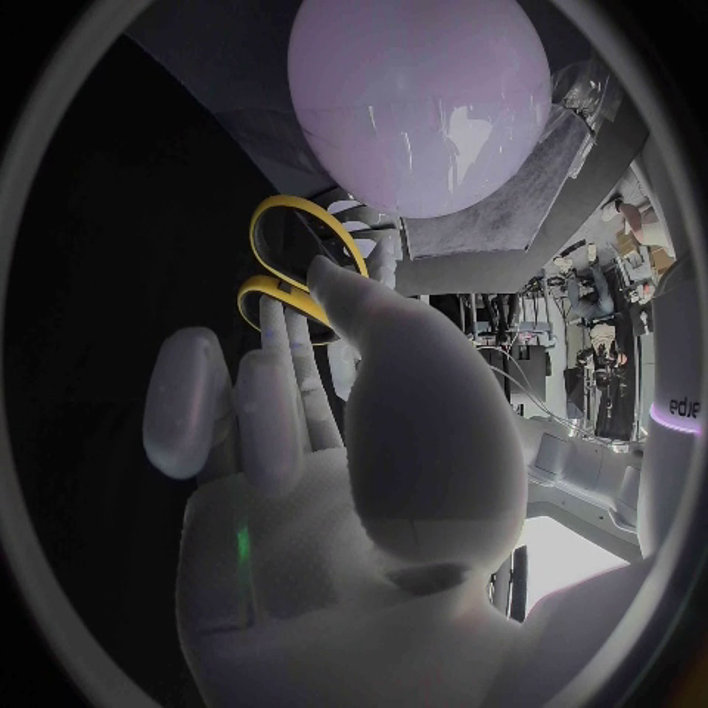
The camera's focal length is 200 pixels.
[INFO] the surface at 373,235 range from camera: 15in
[INFO] dist the surface at 410,174 to the surface at 500,205: 12in
[INFO] point-to-point distance the surface at 373,235–the surface at 511,233: 12in
[INFO] closest to lens, the surface at 410,174 or the surface at 428,248: the surface at 410,174
[INFO] the surface at 310,185 depth: 11in
[INFO] depth at the surface at 396,198: 4in
[INFO] the surface at 500,205 camera range: 10in
[INFO] lens-to-surface at 511,233 distance: 12in
